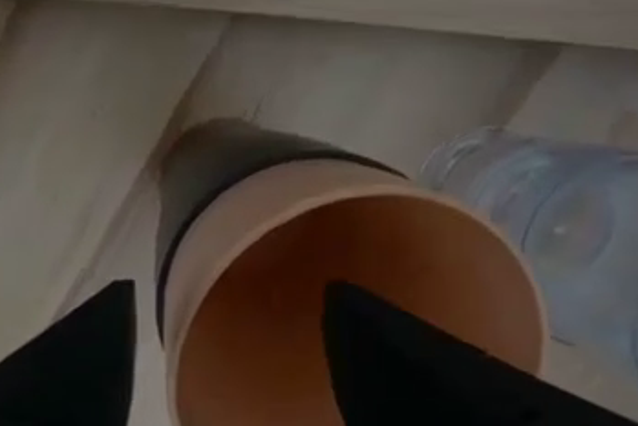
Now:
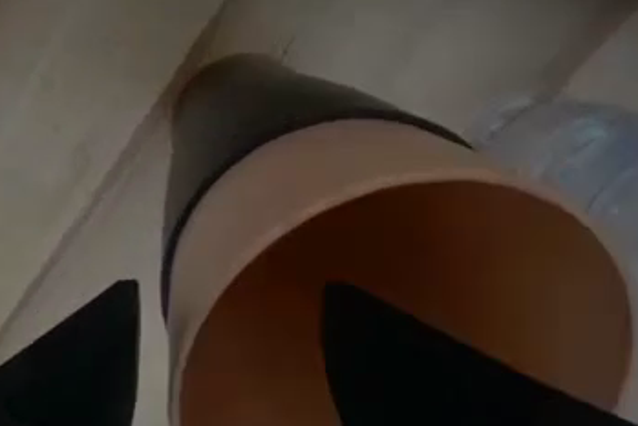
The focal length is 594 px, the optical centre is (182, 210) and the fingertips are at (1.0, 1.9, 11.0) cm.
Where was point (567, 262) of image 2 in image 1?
[481, 262]
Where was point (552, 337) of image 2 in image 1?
[486, 328]
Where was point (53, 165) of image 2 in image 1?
[57, 230]
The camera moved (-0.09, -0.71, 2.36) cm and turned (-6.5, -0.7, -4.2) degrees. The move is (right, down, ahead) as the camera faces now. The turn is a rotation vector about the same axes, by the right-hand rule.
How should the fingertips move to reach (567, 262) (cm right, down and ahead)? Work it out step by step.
In image 1: (481, 262)
Lens distortion: small
With the camera's turn undone = (481, 262) rotated by (6.5, 0.7, 4.2) degrees = (486, 217)
Shift in x = 486 - 567 = -81 px
Pixels from centre = 486 - 182 = 304 px
Depth = (focal length * move right - pixels from centre * move ahead) / shift = (594 * (-0.09) - 304 * 2.36) / (-81) = (-53.46 - 717.44) / (-81) = -770.9 / (-81) = 9.5 cm
Right of the camera = (x - centre x) * depth / focal length = (567 - 182) * 9.5 / 594 = 6.2 cm
Down from the camera = (y - centre y) * depth / focal length = (262 - 210) * 9.5 / 594 = 0.8 cm
Offset = (right, down, depth) - fingertips = (6.2, 0.8, 9.5) - (1.0, 1.9, 11.0) = (5.2, -1.1, -1.5) cm
Between the fingers? no
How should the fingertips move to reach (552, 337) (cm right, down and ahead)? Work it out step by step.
In image 1: (486, 328)
Lens distortion: small
With the camera's turn undone = (486, 328) rotated by (6.5, 0.7, 4.2) degrees = (483, 282)
Shift in x = 483 - 552 = -69 px
Pixels from centre = 483 - 182 = 301 px
Depth = (focal length * move right - pixels from centre * move ahead) / shift = (594 * (-0.09) - 301 * 2.36) / (-69) = (-53.46 - 710.36) / (-69) = -763.82 / (-69) = 11.1 cm
Right of the camera = (x - centre x) * depth / focal length = (552 - 182) * 11.1 / 594 = 6.9 cm
Down from the camera = (y - centre y) * depth / focal length = (337 - 210) * 11.1 / 594 = 2.4 cm
Offset = (right, down, depth) - fingertips = (6.9, 2.4, 11.1) - (1.0, 1.9, 11.0) = (5.9, 0.5, 0.1) cm
Between the fingers? no
